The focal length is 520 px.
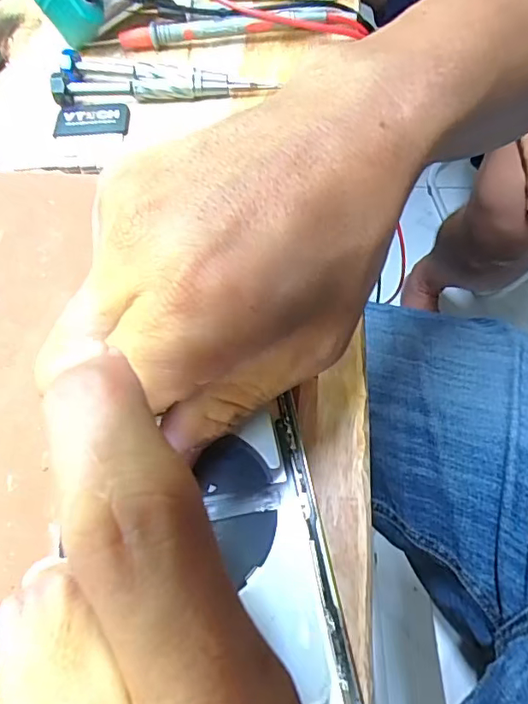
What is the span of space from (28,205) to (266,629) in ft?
0.680

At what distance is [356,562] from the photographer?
0.161m

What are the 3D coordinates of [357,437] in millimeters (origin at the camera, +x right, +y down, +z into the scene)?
(33, 30, 183)

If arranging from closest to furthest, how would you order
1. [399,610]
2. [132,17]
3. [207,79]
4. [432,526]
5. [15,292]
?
1. [15,292]
2. [207,79]
3. [132,17]
4. [432,526]
5. [399,610]

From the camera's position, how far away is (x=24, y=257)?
22.4cm

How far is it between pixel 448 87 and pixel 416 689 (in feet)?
2.836

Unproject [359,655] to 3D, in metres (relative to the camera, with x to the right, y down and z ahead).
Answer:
(0.027, 0.087, 0.147)

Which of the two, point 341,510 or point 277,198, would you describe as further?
point 341,510

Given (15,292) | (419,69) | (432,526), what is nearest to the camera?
(419,69)

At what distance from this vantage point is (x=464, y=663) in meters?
0.391

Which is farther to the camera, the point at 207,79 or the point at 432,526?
the point at 432,526

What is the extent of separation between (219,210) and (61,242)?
13.4cm

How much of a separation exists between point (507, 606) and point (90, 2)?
0.437 metres

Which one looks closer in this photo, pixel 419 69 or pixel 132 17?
pixel 419 69

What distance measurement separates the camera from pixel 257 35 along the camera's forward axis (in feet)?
1.064

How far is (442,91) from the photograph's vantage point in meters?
0.154

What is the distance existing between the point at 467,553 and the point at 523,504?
0.164 feet

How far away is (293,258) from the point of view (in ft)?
0.392

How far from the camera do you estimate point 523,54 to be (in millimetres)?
187

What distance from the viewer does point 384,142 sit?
0.142m

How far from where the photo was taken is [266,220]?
120mm

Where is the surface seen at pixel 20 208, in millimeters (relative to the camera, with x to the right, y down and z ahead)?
(-114, -67, 240)
